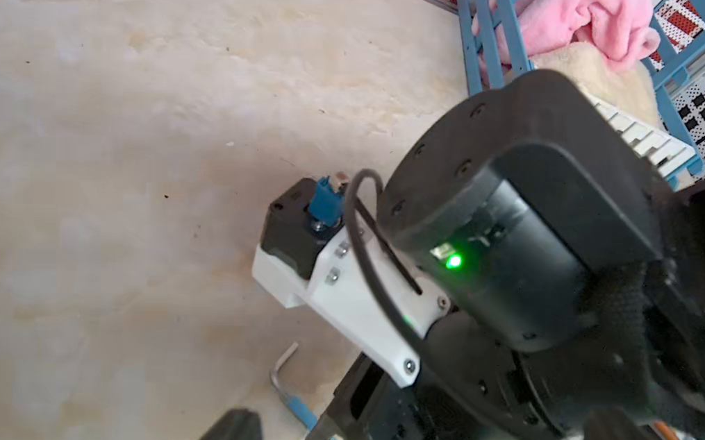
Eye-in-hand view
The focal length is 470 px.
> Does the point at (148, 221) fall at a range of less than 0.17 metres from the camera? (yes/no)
no
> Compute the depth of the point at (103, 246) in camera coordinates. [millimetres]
approx. 320 millimetres
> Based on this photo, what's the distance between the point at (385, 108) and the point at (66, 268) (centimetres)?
approx. 31.5 centimetres
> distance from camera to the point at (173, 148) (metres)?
approx. 0.371 metres
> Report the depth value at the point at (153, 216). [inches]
approx. 13.4 inches
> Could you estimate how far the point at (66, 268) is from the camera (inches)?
approx. 12.0 inches
